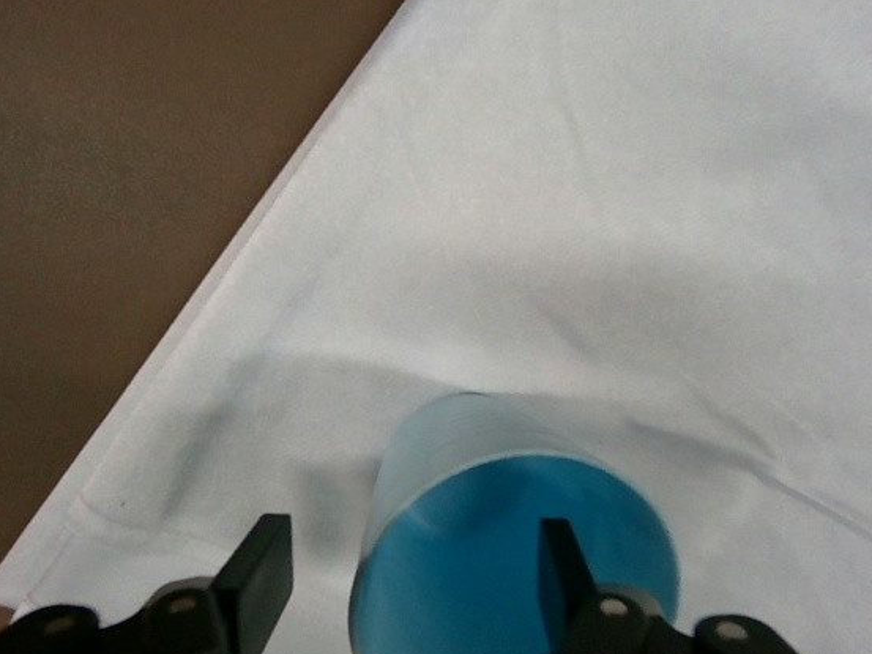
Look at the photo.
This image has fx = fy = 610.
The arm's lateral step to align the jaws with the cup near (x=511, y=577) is 3 cm right.
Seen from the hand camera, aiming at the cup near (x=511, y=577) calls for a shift down.
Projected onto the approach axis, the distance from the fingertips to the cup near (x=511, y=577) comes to 2 cm.
